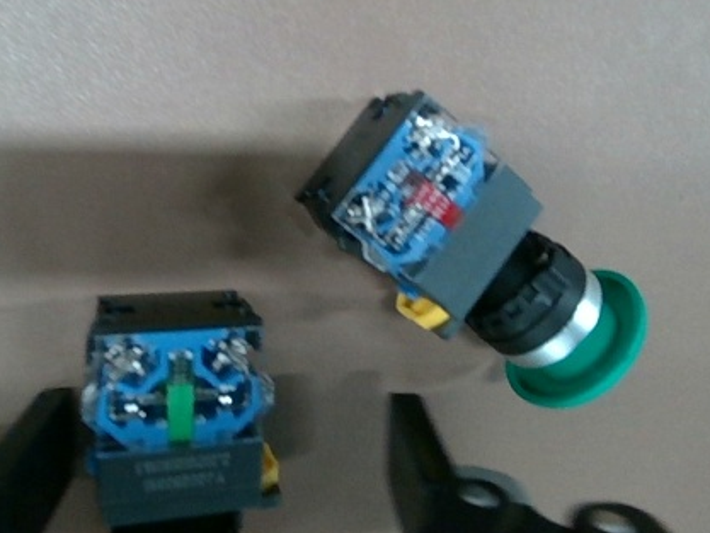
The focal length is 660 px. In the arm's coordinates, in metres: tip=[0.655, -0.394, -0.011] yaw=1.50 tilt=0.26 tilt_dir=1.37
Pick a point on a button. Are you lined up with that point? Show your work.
Button: at (183, 407)
Going straight down, the gripper lands at: (229, 418)
Gap right in the image ≈ -0.015 m
Gap up in the image ≈ 0.023 m
Image right, in the arm's axes = (cos(yaw), sin(yaw)) = (cos(1.50), sin(1.50)) = (0.071, 0.997)
Image up, in the arm's axes = (-sin(yaw), cos(yaw)) = (-0.997, 0.071)
Move = gap right × image right + gap up × image up = -0.015 × (0.071, 0.997) + 0.023 × (-0.997, 0.071) = (-0.024, -0.013) m
New position = tip + move = (0.655, -0.394) + (-0.024, -0.013) = (0.631, -0.407) m
Distance to move = √((-0.024)² + (-0.013)²) = 0.027 m
Lined up (within 0.02 m)? 0.027 ≥ 0.02, so no
